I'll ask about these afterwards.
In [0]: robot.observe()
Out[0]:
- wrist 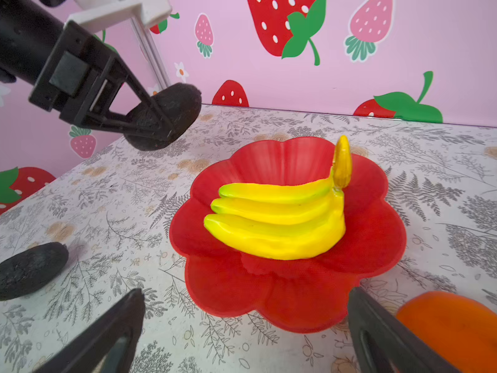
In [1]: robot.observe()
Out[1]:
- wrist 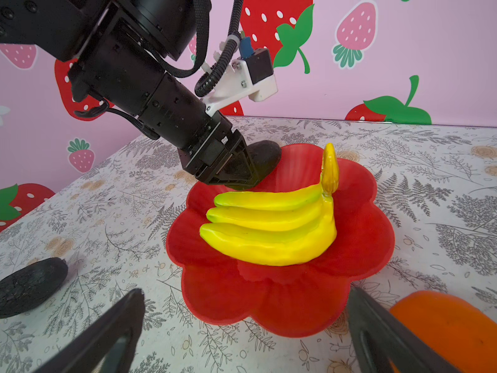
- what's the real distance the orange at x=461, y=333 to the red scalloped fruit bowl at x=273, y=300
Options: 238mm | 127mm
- 127mm
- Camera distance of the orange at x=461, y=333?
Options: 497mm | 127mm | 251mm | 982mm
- 127mm
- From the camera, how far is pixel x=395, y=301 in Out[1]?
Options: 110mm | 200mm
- 200mm
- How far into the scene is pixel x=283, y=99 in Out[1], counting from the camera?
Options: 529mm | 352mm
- 529mm
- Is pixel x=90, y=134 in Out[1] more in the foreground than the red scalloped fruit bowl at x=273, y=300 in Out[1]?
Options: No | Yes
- No
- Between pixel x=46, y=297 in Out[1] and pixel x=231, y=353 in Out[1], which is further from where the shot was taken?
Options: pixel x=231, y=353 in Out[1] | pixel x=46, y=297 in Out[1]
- pixel x=46, y=297 in Out[1]
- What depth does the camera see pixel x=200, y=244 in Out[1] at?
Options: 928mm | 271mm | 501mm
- 271mm
